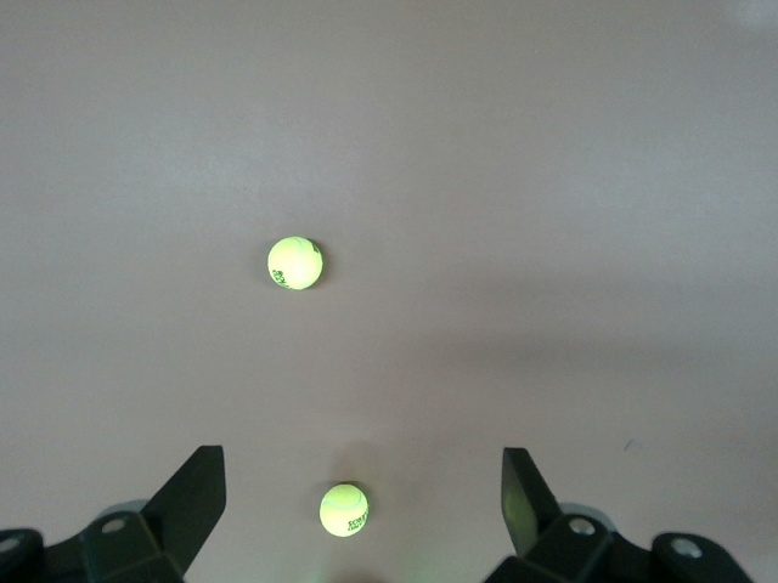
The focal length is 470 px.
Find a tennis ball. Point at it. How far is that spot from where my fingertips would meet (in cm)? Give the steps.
Where the fingertips would meet: at (363, 474), depth ~ 16.4 cm
Tennis ball: at (344, 510), depth ~ 65.0 cm
Forward = object depth - fingertip depth = 65.0 - 16.4 = 48.6 cm
Right of the fingertips ~ -5.6 cm
Down from the fingertips ~ 23.5 cm
Distance = sqrt(forward**2 + right**2 + down**2) = sqrt(48.6**2 + (-5.6)**2 + 23.5**2) = 54.3 cm
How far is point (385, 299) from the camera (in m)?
0.65
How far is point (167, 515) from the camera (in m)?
0.12
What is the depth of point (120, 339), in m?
0.65
